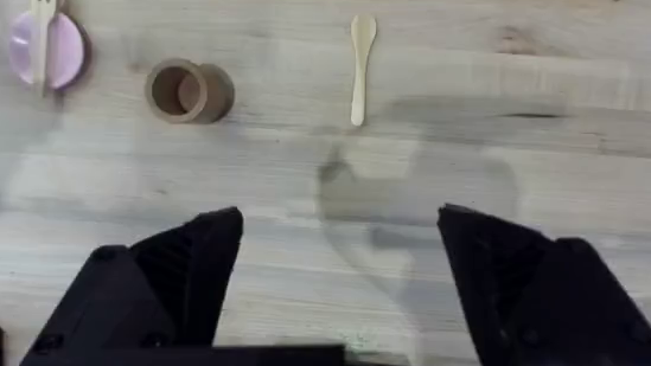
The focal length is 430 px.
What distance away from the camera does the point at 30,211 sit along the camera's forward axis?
0.478 metres

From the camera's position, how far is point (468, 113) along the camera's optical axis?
0.430m

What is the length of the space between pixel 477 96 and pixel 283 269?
267 mm

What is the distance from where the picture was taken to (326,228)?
455 millimetres

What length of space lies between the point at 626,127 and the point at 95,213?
1.818ft

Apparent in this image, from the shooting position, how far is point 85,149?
0.465 m

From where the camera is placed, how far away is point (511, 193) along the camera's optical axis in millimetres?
436

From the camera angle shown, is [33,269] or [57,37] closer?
[57,37]

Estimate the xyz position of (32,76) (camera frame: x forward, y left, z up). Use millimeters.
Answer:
(452, 300, 109)

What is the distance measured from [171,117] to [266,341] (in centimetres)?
25.8

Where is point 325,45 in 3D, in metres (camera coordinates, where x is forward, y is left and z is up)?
(0.433, 0.000, 0.137)

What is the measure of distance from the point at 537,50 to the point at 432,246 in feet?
0.725

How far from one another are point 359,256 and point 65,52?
1.203ft

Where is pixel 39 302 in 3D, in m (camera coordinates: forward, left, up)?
(0.490, 0.318, -0.133)

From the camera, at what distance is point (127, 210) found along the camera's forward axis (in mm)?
469

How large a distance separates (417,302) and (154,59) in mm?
372

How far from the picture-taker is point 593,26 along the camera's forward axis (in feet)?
1.351

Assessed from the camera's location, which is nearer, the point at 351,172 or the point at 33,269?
the point at 351,172

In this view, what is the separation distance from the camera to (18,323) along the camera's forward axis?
49.5 centimetres

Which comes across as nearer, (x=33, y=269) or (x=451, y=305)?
(x=451, y=305)

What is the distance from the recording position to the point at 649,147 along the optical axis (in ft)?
1.380
